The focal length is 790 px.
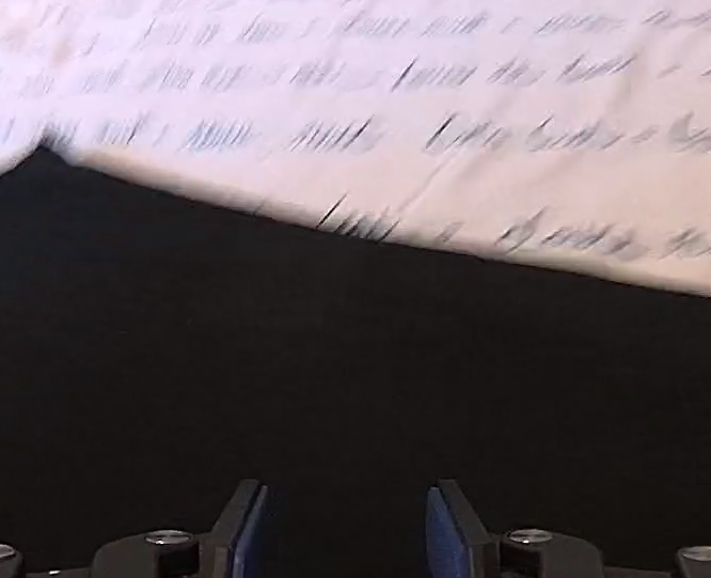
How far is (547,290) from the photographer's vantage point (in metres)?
0.26

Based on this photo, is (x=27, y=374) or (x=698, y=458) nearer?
(x=698, y=458)

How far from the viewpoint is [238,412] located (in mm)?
245

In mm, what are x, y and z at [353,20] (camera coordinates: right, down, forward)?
(-1, -176, 505)

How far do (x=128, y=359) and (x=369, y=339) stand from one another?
0.09 meters

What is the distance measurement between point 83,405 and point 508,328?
0.14m

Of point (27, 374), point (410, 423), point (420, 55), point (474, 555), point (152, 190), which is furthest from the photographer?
point (420, 55)

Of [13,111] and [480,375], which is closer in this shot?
[480,375]

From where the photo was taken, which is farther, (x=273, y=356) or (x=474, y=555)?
(x=273, y=356)

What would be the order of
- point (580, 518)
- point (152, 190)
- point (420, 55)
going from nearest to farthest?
point (580, 518) → point (152, 190) → point (420, 55)

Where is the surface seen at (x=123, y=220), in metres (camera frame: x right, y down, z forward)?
(-0.101, -0.030, 0.337)

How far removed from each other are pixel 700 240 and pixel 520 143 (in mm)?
102

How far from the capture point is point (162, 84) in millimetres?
485

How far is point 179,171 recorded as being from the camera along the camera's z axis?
0.39 m

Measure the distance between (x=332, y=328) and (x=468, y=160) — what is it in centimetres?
11.8

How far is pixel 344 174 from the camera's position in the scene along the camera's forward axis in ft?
1.16

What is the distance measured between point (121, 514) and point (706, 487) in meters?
0.16

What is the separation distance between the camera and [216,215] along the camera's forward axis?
32.7 centimetres

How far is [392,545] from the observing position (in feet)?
0.62

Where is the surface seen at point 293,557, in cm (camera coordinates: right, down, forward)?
(-1.5, 6.6, 19.0)

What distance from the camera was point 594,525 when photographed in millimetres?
185

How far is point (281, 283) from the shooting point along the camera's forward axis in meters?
0.29

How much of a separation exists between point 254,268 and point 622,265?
0.438ft
